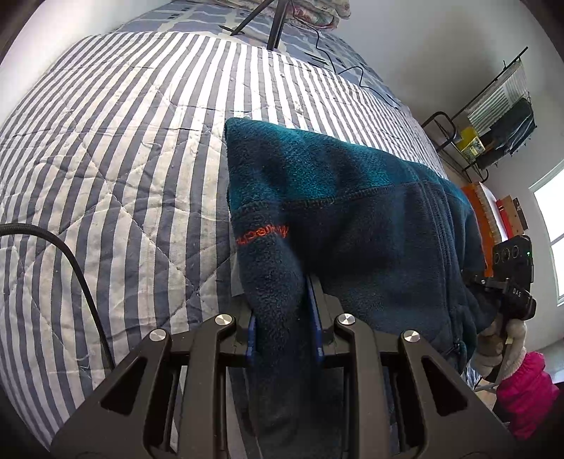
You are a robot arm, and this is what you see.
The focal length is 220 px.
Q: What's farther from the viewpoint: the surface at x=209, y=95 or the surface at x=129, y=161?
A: The surface at x=209, y=95.
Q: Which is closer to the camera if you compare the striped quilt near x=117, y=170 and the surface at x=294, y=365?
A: The surface at x=294, y=365.
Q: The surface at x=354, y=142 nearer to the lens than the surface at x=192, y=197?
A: No.
